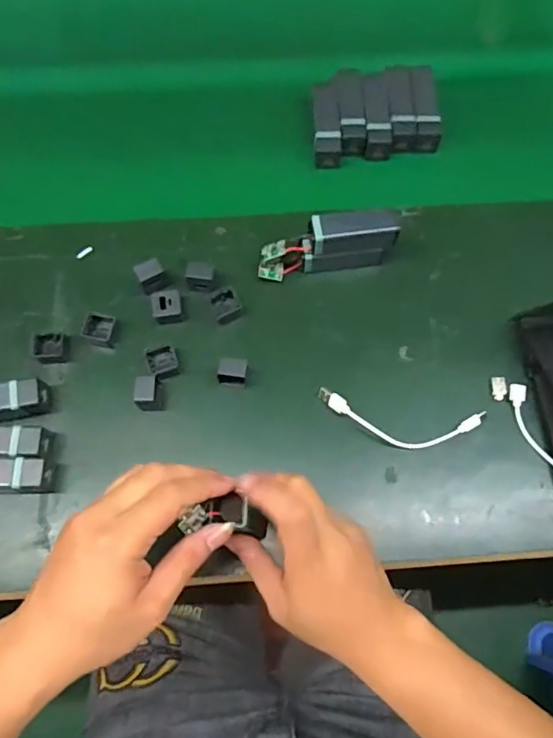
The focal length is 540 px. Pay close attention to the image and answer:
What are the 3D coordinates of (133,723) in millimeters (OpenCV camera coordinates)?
(-135, 335, 485)

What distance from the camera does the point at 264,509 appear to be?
328 mm

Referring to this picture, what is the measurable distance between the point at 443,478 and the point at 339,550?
0.144 metres

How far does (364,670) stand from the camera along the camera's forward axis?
0.346 m

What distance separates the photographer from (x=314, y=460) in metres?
0.450

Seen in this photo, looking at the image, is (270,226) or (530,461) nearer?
(530,461)

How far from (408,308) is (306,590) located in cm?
27.8

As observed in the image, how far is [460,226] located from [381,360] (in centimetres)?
15.7

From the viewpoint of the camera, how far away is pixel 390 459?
1.446 ft

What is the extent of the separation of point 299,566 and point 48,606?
145 mm

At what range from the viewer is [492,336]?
0.481 metres

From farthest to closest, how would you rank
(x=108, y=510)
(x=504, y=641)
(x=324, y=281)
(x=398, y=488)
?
1. (x=504, y=641)
2. (x=324, y=281)
3. (x=398, y=488)
4. (x=108, y=510)

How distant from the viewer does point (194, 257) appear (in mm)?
504

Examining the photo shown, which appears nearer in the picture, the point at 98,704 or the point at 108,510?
the point at 108,510

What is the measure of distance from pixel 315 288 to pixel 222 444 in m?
0.164

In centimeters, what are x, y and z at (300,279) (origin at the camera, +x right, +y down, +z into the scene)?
(2.4, -8.1, 50.1)

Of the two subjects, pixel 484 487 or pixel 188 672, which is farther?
pixel 188 672

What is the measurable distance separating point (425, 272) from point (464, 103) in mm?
636

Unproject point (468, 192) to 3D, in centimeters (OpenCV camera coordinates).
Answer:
(38.0, -34.3, 107.5)

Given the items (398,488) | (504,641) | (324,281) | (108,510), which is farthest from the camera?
(504,641)

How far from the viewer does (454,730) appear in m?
0.339

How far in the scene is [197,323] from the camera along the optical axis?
1.600 ft

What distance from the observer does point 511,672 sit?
0.975 meters
